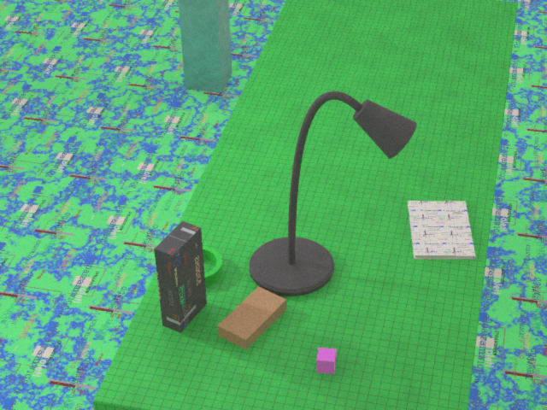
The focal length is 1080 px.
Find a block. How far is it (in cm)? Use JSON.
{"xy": [326, 360], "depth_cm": 182.5}
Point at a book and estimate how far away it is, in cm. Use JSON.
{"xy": [440, 230], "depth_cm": 212.6}
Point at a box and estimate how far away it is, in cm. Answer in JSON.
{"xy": [180, 276], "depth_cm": 186.0}
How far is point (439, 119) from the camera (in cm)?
245.2
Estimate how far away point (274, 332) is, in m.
1.92
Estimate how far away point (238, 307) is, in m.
1.94
